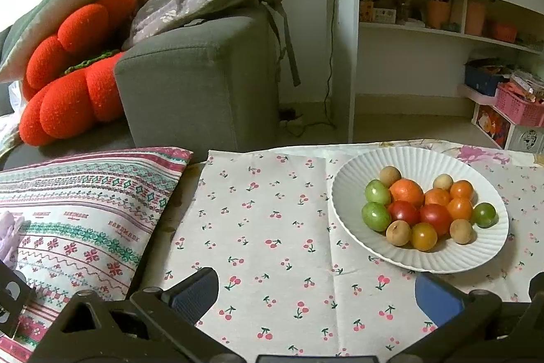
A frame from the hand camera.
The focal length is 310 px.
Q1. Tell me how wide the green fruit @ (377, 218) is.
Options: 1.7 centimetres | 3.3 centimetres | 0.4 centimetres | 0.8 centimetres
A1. 3.3 centimetres

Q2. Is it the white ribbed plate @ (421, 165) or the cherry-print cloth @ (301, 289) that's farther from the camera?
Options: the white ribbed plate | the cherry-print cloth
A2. the white ribbed plate

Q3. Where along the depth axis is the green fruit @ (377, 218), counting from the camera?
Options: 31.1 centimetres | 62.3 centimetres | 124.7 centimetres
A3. 31.1 centimetres

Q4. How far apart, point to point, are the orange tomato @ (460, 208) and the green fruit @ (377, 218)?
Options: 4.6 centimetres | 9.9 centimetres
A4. 9.9 centimetres

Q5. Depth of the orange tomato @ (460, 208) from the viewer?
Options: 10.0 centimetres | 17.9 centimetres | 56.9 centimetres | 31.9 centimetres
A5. 31.9 centimetres

